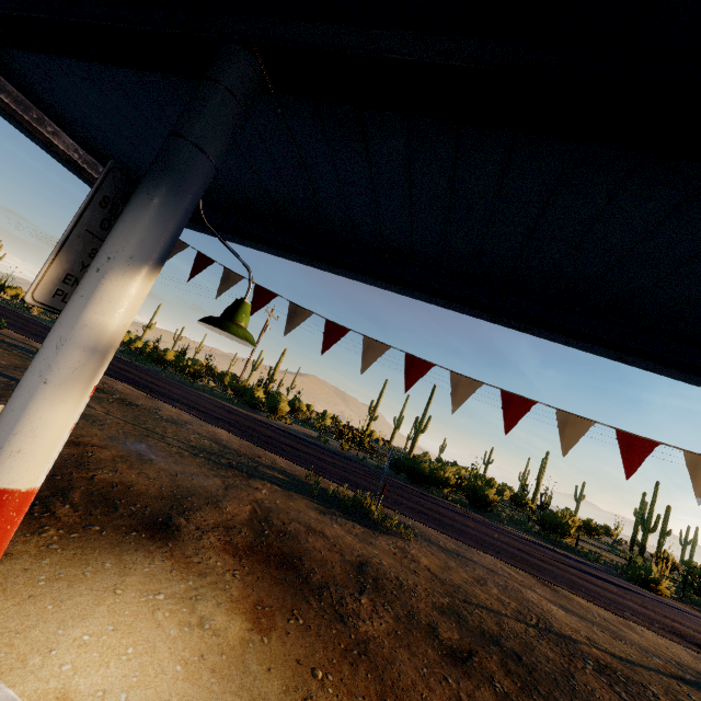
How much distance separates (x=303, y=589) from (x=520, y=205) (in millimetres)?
5123

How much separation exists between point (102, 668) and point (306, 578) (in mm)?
2800

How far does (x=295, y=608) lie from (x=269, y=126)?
511 cm

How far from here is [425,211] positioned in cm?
301

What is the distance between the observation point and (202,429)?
455 inches

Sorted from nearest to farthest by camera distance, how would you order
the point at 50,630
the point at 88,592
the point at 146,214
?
the point at 146,214 → the point at 50,630 → the point at 88,592

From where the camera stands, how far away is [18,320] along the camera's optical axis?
21531 mm

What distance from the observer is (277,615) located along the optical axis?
13.1 feet

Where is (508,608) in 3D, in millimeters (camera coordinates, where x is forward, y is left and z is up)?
(6871, -3103, -5057)

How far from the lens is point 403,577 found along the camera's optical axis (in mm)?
6266

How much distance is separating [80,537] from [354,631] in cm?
337

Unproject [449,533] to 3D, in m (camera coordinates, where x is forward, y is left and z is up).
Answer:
(10.70, -3.03, -5.60)

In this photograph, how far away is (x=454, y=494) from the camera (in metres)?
24.0

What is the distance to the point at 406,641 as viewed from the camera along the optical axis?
4.53 meters

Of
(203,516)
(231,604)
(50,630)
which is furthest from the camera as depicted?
(203,516)

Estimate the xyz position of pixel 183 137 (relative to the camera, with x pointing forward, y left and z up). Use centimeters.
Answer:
(183, 87, 111)

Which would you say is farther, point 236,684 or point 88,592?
point 88,592

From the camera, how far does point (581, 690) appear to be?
16.1 ft

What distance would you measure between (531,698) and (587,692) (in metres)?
1.26

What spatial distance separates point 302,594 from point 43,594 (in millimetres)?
2775

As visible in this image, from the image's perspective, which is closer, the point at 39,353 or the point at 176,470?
the point at 39,353

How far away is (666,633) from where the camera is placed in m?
9.32

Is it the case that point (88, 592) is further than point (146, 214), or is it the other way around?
point (88, 592)
